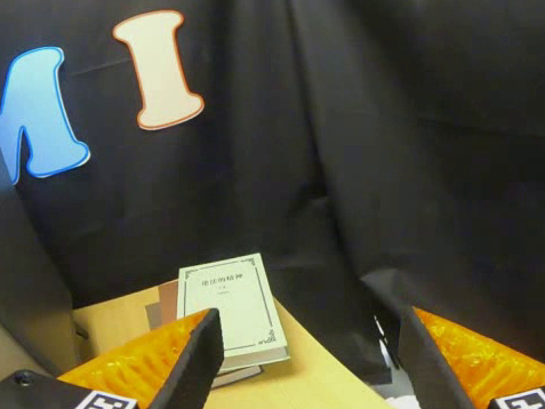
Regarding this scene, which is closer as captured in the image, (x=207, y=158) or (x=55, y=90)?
(x=55, y=90)

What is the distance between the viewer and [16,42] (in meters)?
0.557

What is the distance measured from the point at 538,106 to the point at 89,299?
105.9 cm

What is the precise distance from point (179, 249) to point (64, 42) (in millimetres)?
623

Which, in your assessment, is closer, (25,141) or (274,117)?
(25,141)

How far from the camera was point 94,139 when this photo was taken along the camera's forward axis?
72.3 cm

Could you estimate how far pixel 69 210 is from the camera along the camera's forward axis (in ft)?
2.373

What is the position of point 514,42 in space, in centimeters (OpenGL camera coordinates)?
(41.6, 30.7, -46.8)

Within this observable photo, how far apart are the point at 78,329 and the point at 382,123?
79.3 cm

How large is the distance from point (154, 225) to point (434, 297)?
2.232ft

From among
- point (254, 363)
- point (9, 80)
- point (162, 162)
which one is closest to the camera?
point (254, 363)

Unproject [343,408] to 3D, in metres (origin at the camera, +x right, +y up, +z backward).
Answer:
(0.087, -0.325, -0.427)

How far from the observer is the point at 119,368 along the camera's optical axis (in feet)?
0.342

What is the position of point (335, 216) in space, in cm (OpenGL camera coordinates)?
(15.6, -3.6, -90.1)

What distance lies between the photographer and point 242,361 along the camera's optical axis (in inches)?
18.54

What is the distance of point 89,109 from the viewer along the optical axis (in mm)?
699

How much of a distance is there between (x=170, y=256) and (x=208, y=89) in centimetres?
47.8

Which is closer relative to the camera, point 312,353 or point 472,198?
point 312,353

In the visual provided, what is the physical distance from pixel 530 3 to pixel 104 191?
0.957 m

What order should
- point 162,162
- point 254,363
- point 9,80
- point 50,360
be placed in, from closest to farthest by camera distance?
point 50,360
point 254,363
point 9,80
point 162,162

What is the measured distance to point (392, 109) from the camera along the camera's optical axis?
699 mm

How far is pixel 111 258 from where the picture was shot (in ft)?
2.650

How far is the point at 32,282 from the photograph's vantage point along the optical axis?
1.453 ft
